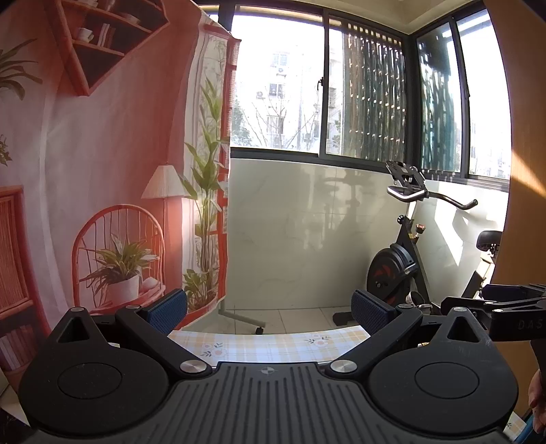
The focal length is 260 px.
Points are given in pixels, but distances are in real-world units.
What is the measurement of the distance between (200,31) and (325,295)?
1.76 meters

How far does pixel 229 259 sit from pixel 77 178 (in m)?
1.10

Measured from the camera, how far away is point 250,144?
62.61 inches

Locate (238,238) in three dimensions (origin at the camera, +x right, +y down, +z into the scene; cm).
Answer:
(-17.9, 4.1, 154.7)

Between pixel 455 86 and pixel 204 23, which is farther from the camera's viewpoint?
pixel 455 86

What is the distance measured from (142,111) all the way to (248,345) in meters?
0.79

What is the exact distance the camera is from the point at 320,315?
1.66 meters

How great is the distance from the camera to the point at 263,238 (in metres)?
1.58

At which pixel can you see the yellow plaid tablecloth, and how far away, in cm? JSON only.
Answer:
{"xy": [270, 343], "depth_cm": 62.5}

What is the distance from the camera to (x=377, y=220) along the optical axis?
66.15 inches

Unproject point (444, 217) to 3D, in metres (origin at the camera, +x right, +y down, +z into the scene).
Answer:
(1.058, -0.086, 1.266)

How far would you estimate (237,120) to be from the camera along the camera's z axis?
5.023 ft

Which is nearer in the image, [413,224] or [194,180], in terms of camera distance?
[194,180]

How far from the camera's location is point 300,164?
1.53 meters

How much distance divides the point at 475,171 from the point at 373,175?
0.72 m

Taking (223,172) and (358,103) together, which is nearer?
(223,172)

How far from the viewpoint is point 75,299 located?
572 mm

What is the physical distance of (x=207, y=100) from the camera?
3.386 ft
